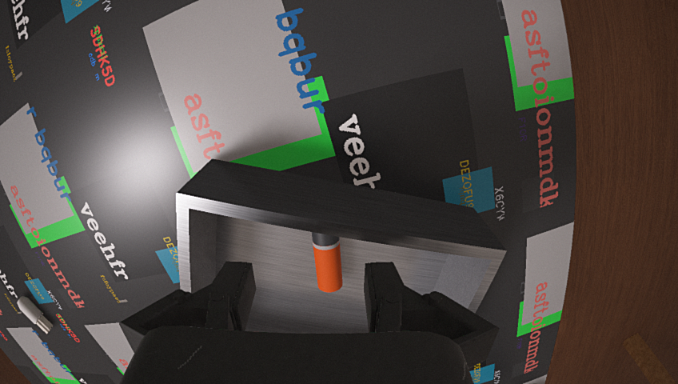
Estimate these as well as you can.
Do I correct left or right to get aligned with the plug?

left

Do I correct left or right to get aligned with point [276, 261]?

left

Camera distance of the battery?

~17.6cm

